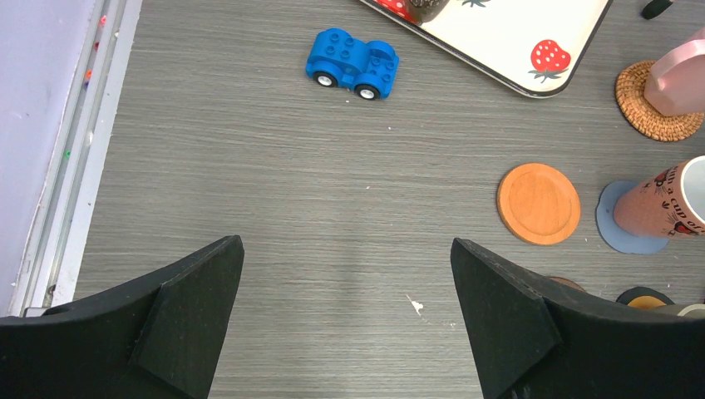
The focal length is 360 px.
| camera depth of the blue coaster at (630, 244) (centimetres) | 37.7 |
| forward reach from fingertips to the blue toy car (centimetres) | 26.4 |
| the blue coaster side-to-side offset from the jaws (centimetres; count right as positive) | 29.9 |
